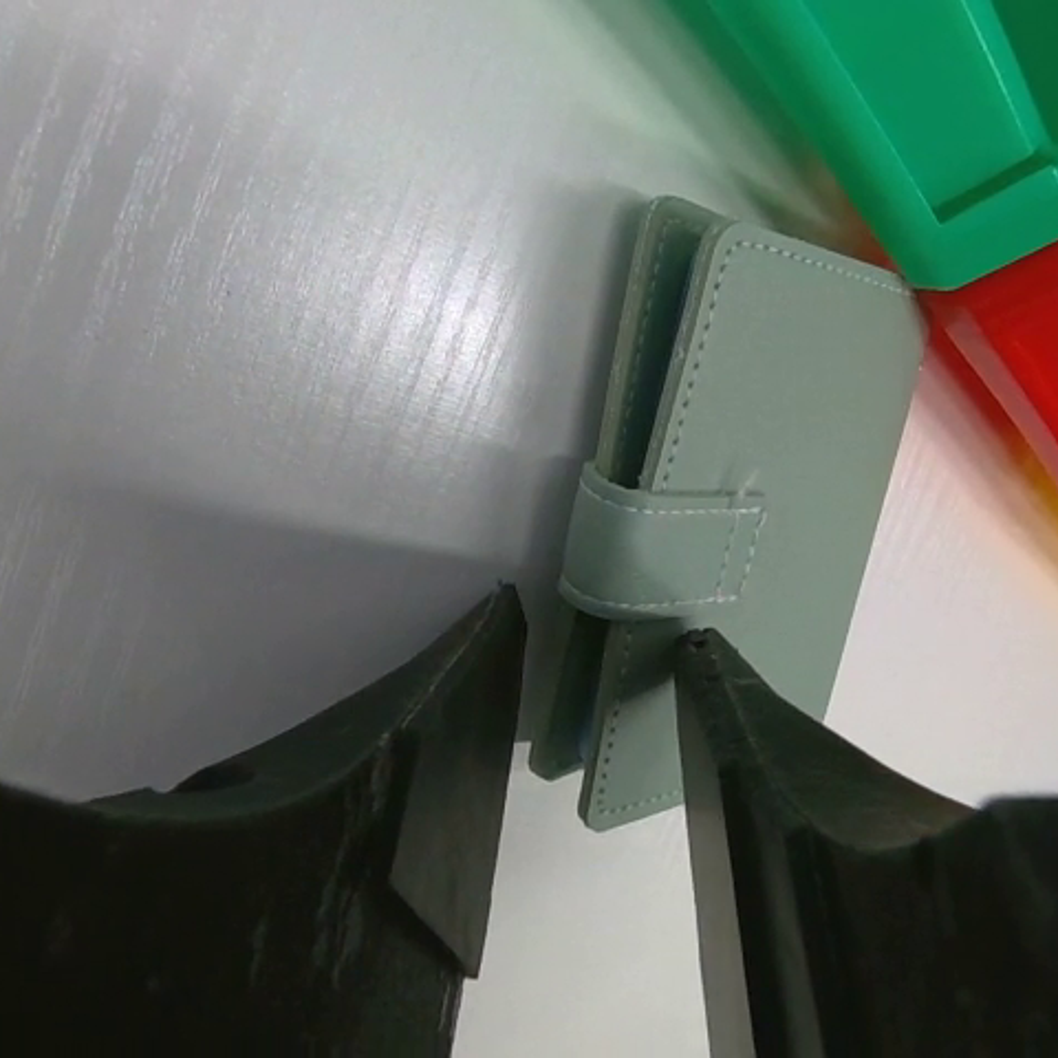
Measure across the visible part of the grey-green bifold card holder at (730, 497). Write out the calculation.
Actual span ~ 10.3 cm
Edges: (646, 813), (794, 242)
Apparent span = sqrt((794 - 646)**2 + (813 - 242)**2) = 590 px
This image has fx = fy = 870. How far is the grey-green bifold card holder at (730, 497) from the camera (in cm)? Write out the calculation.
Depth = focal length * actual span / apparent span = 870 * 10.3 / 590 = 15.2 cm
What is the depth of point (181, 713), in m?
0.12
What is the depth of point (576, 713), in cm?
15.5
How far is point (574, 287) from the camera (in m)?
0.14
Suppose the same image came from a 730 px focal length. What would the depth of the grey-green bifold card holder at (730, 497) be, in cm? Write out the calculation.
Depth = focal length * actual span / apparent span = 730 * 10.3 / 590 = 12.7 cm
